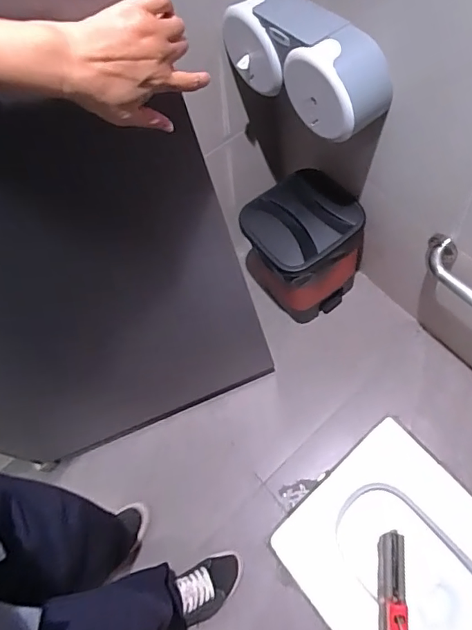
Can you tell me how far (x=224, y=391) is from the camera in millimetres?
1364

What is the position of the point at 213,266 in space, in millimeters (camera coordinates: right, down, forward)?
(-37, -99, 934)

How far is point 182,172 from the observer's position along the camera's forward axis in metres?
0.74

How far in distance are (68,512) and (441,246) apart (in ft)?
2.66

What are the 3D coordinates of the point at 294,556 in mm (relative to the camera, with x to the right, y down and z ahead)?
(145, 539, 1185)

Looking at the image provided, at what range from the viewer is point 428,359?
126.4 cm

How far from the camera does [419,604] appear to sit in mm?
1257

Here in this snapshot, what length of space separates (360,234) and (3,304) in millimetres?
754

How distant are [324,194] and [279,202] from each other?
0.12 meters

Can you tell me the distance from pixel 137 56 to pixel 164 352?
2.454ft

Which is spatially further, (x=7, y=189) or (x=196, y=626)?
(x=196, y=626)

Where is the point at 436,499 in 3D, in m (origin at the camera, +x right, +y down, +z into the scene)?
(0.485, 0.431, 1.164)

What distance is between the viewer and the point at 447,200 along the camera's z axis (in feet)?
2.97

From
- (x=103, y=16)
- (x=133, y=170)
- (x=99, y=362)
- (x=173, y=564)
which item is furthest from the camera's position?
(x=173, y=564)

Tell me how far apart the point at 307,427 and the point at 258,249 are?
487 millimetres

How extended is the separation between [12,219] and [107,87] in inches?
17.99

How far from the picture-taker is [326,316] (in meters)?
1.40

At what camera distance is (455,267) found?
94.9 centimetres

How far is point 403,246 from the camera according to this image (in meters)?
1.43

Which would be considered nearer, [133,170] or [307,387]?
[133,170]

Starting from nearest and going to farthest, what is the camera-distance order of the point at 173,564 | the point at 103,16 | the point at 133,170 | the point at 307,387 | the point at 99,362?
the point at 103,16 → the point at 133,170 → the point at 99,362 → the point at 173,564 → the point at 307,387

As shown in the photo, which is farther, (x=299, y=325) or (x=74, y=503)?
(x=299, y=325)

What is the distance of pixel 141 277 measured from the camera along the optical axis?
93.8cm
